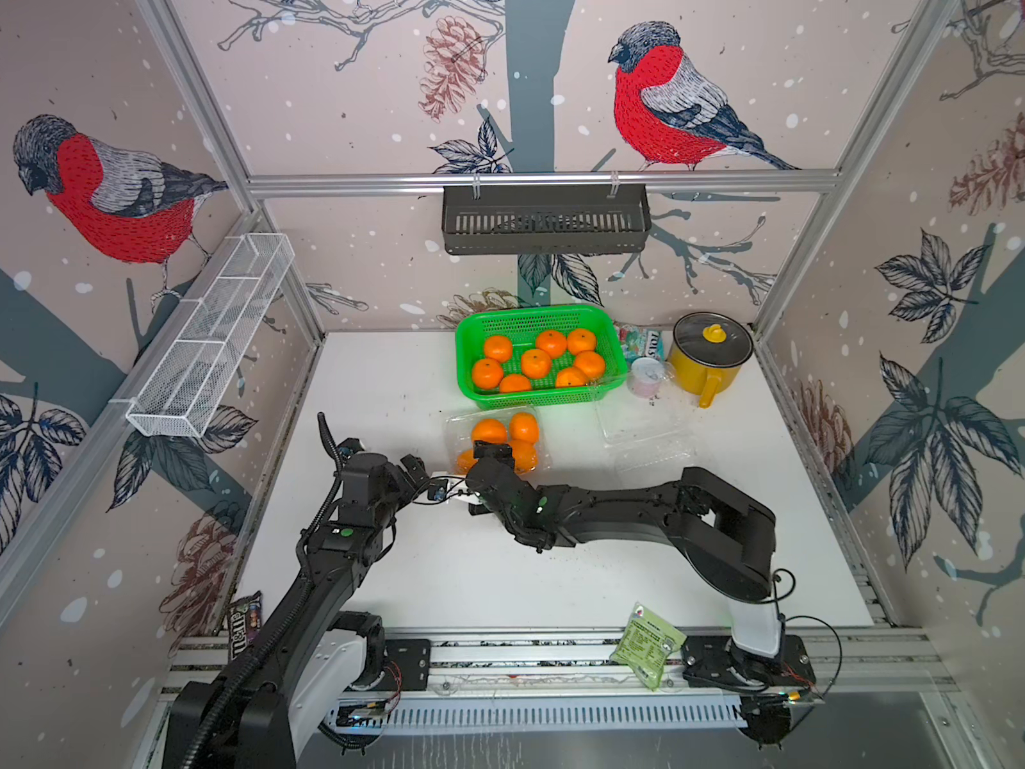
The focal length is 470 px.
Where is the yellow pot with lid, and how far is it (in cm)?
(708, 349), 102.4 cm
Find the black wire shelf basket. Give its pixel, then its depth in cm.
(482, 220), 107.8 cm
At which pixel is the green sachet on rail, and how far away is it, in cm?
(642, 648), 75.4 cm
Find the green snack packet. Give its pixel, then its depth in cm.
(640, 341), 116.0 cm
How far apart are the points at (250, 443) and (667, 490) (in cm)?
87.0
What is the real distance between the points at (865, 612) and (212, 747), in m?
0.961
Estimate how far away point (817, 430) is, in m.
1.047
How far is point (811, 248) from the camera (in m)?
1.040
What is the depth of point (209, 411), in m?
0.693
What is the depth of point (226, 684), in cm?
42.1
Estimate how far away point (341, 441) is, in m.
0.775
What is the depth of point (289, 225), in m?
1.029
